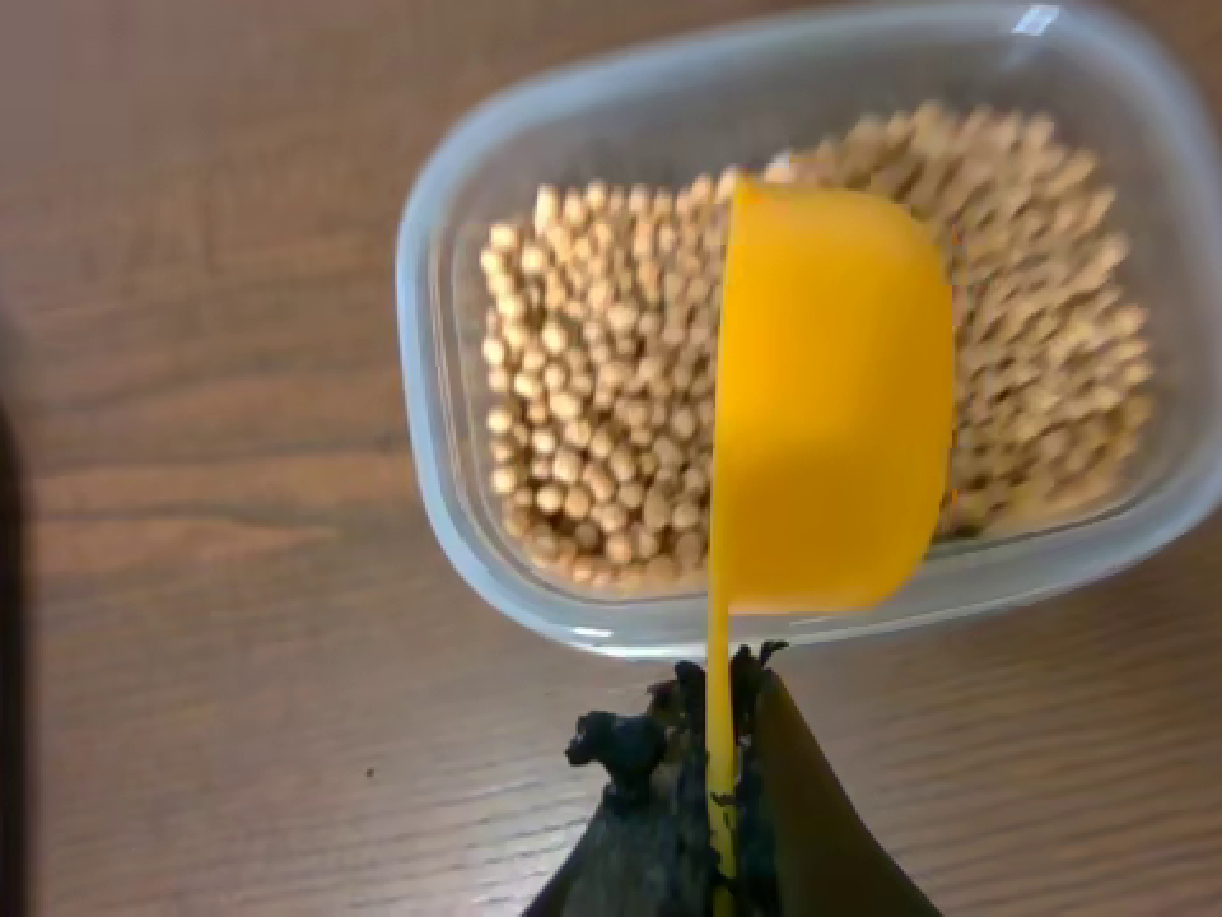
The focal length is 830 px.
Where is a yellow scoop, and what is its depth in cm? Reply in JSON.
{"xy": [836, 322], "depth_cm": 10.0}
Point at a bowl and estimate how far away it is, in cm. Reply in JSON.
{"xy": [721, 98], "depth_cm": 17.0}
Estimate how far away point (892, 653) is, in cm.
21.7
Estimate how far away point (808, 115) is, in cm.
18.0
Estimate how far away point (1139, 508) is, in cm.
15.0
